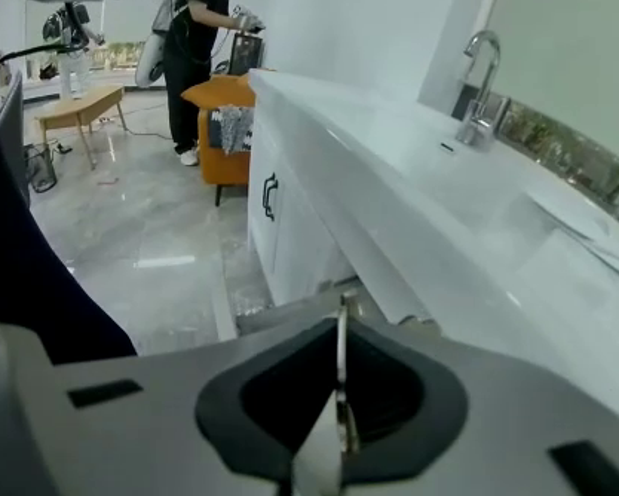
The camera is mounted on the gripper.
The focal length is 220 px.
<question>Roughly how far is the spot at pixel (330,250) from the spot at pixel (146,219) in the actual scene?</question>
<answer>124.9 cm</answer>
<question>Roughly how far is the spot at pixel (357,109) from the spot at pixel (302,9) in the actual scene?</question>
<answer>158.1 cm</answer>
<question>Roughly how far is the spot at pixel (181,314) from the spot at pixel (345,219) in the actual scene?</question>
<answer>86.5 cm</answer>
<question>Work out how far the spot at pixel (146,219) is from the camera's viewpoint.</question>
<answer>111.6 cm</answer>
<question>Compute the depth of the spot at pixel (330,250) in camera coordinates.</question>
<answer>29.5 cm</answer>
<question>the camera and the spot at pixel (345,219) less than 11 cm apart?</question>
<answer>No</answer>
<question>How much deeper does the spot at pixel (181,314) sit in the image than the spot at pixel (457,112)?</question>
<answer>21.0 cm</answer>
